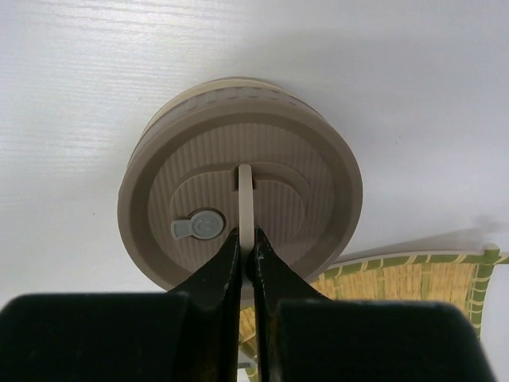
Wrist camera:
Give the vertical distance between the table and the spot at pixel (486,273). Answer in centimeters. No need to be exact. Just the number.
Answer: 2
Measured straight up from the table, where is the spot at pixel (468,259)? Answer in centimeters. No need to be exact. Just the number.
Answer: 2
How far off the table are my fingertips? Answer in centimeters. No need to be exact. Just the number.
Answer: 7
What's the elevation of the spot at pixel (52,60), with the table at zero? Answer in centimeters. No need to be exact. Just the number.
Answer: 0
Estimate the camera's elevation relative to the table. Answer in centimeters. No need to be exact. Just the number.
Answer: 20
